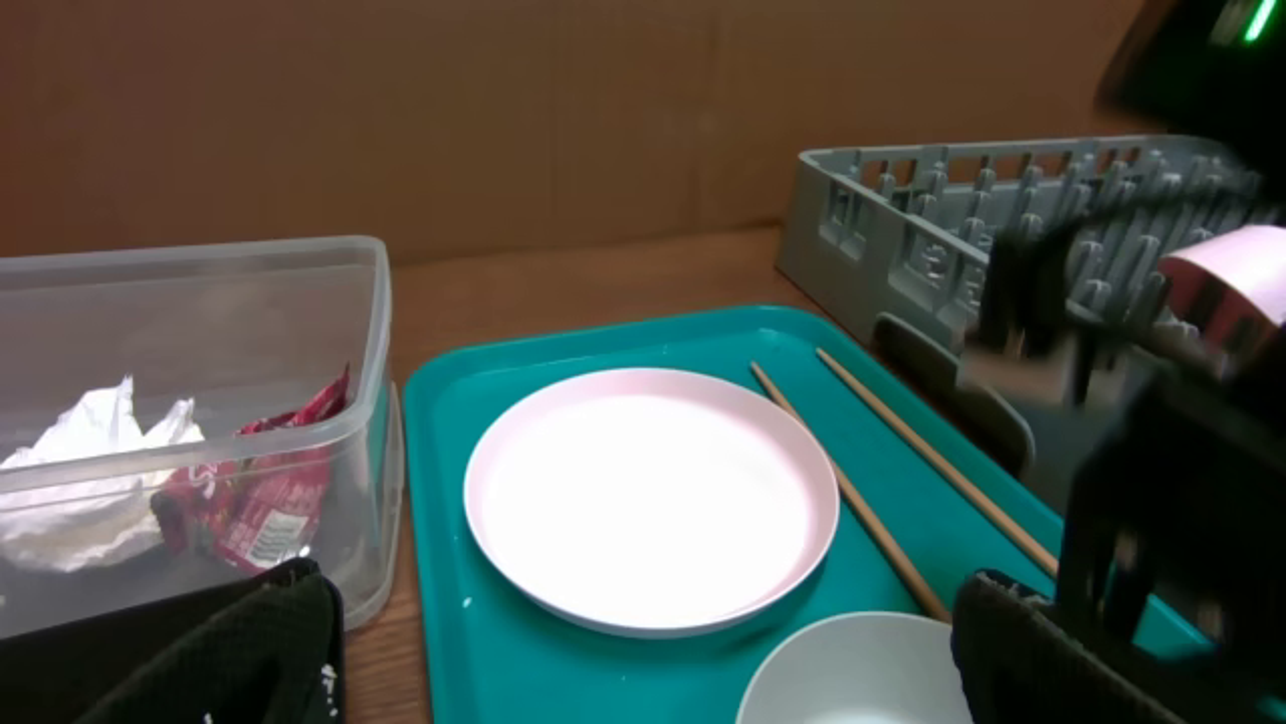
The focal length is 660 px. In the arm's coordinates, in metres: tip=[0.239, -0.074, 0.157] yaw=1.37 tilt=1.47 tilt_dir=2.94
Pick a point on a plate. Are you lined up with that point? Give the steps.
Plate: pixel (654, 499)
Where the gripper would land, going straight down: below the image
Error right in the image ≈ 0.014 m
Error up in the image ≈ 0.189 m
Image right, in the arm's axes = (cos(yaw), sin(yaw)) = (cos(1.37), sin(1.37)) = (0.199, 0.980)
Image up, in the arm's axes = (-sin(yaw), cos(yaw)) = (-0.980, 0.199)
Move = error right × image right + error up × image up = 0.014 × (0.199, 0.980) + 0.189 × (-0.980, 0.199) = (-0.182, 0.051) m
New position = tip + move = (0.239, -0.074) + (-0.182, 0.051) = (0.057, -0.023) m
Distance to move = √((-0.182)² + 0.051²) = 0.189 m
Lined up (within 0.02 m)? 0.189 ≥ 0.02, so no
